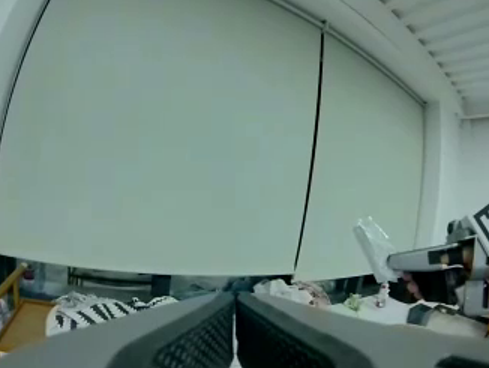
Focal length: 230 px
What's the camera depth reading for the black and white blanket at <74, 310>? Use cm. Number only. 64.4
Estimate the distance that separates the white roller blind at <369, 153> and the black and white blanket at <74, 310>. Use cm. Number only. 220.6
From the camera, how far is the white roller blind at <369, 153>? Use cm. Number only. 179.8
